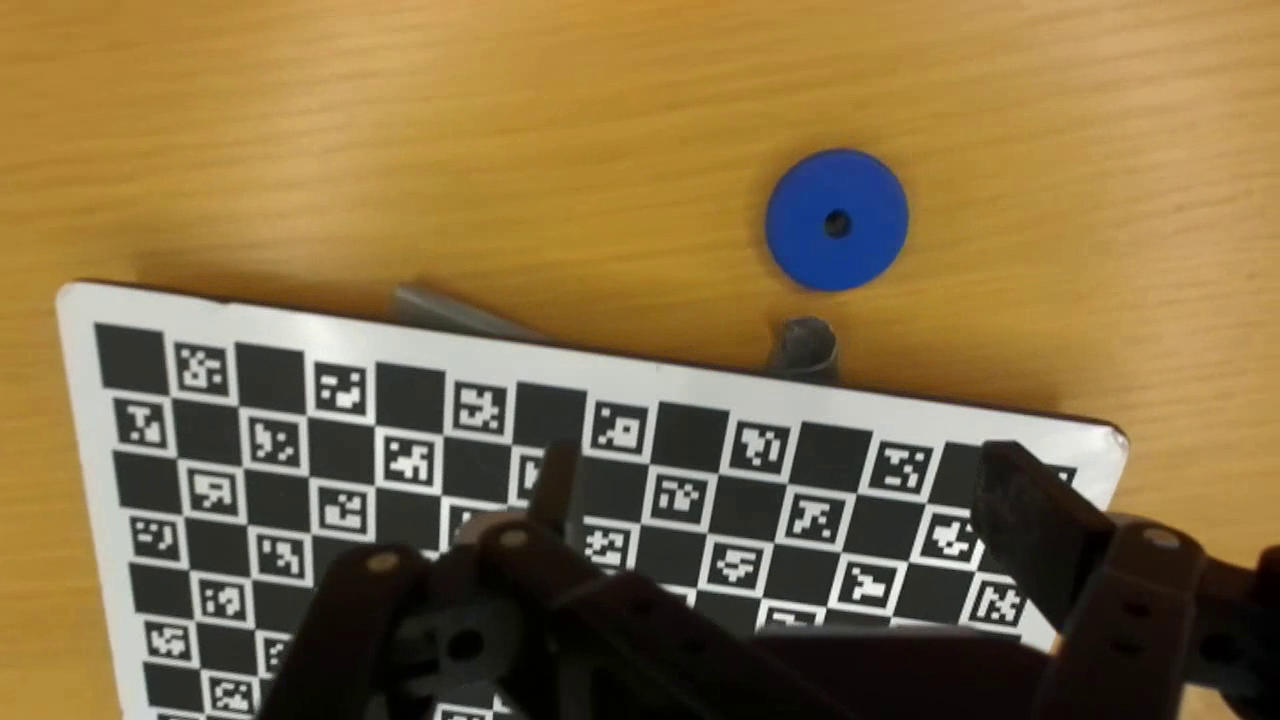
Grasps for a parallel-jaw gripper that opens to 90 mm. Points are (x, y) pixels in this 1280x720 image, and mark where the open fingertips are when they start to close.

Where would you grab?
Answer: [[740, 180], [924, 255]]

